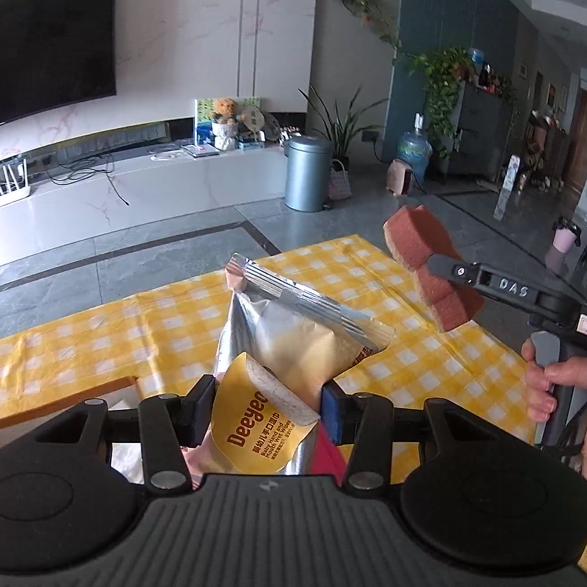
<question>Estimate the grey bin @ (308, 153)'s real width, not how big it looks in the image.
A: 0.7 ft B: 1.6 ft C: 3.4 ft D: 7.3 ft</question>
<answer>A</answer>
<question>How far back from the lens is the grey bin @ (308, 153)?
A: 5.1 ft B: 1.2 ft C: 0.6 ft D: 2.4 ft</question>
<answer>A</answer>
